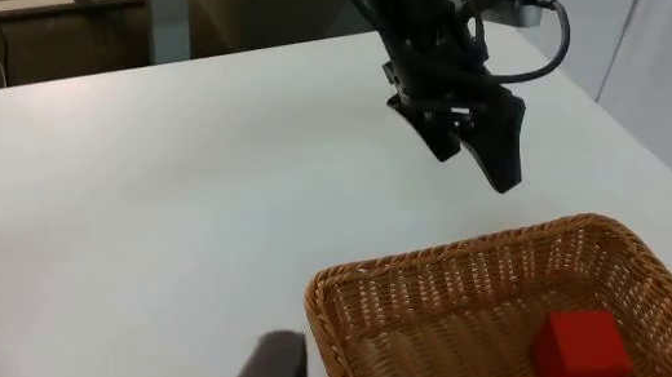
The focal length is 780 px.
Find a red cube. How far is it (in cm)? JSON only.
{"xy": [583, 354], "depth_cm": 56.5}
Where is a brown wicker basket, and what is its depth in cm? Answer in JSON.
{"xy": [358, 328], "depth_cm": 61.7}
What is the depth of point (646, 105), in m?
0.856
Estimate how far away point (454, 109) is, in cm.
57.5
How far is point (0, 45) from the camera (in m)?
2.164
